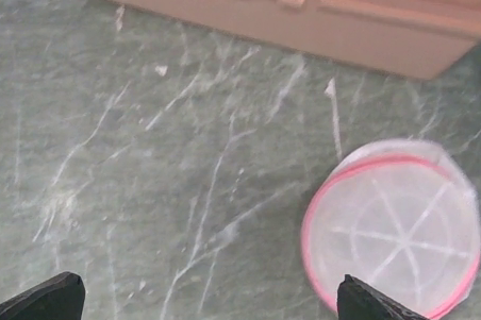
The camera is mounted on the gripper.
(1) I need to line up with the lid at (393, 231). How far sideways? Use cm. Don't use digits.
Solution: Right fifteen centimetres.
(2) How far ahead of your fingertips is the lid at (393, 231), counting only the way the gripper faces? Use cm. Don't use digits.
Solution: Seventeen centimetres.
